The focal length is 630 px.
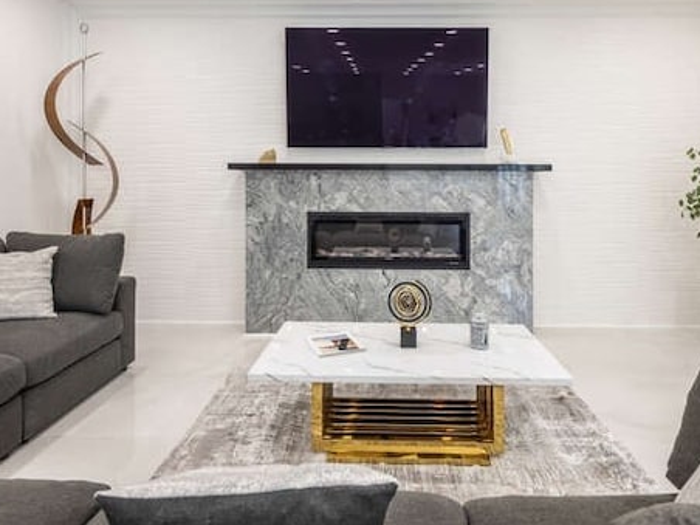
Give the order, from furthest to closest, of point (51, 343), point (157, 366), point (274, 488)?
point (157, 366)
point (51, 343)
point (274, 488)

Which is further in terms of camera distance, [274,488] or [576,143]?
[576,143]

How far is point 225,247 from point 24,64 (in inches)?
82.8

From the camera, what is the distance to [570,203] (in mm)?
5451

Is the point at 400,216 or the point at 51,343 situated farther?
the point at 400,216

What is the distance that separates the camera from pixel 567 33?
17.6 ft

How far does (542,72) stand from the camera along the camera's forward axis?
5399 millimetres

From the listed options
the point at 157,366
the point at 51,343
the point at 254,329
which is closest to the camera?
the point at 51,343

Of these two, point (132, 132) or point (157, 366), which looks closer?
point (157, 366)

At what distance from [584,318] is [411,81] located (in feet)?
8.31

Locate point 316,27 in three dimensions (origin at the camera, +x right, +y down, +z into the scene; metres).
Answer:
(-0.28, -2.00, 5.36)

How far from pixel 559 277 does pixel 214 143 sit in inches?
127

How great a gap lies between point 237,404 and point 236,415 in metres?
0.17

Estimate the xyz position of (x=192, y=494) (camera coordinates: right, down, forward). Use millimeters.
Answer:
(-215, 317, 863)

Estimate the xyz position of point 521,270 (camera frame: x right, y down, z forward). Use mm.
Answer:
(1409, 64, 5214)

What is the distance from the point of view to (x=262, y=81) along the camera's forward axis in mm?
5473

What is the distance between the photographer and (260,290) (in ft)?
17.3

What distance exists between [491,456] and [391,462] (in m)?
0.45

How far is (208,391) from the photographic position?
3.72m

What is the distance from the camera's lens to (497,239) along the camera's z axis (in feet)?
17.1

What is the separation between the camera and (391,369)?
2692 millimetres

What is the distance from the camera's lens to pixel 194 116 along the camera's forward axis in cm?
550

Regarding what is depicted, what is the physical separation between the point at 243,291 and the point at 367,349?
9.06 ft
